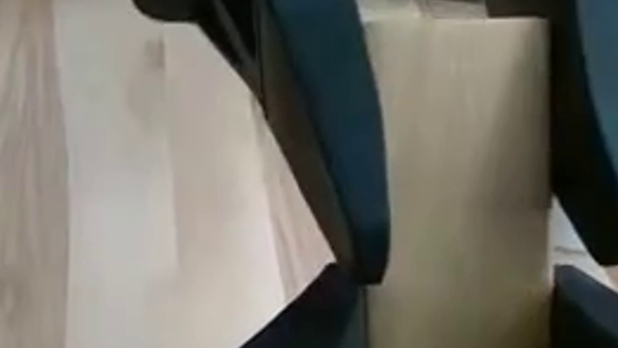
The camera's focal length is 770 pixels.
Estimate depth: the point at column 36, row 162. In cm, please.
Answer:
About 35.8 centimeters from the camera.
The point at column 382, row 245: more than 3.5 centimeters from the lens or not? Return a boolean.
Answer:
true
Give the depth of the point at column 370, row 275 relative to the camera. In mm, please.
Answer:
Looks like 88 millimeters.
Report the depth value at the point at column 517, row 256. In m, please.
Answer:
0.096 meters from the camera.
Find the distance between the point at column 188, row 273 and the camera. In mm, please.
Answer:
I'd say 332 millimeters.
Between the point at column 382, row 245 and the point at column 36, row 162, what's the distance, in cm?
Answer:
It comes to 30.1 centimeters.
